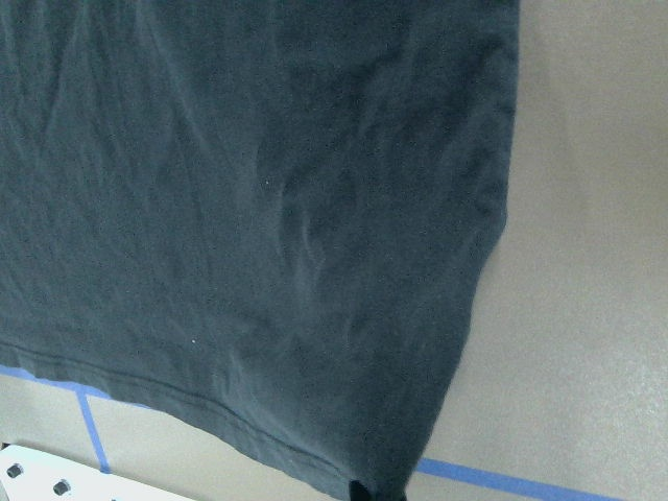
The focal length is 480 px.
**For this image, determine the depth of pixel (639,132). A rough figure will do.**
16 cm

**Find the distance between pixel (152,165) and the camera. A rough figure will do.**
25 cm

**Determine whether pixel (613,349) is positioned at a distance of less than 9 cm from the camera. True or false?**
false

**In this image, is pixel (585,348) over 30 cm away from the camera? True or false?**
false

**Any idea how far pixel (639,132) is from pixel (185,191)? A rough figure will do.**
20 cm

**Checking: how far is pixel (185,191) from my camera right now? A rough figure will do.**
25 cm

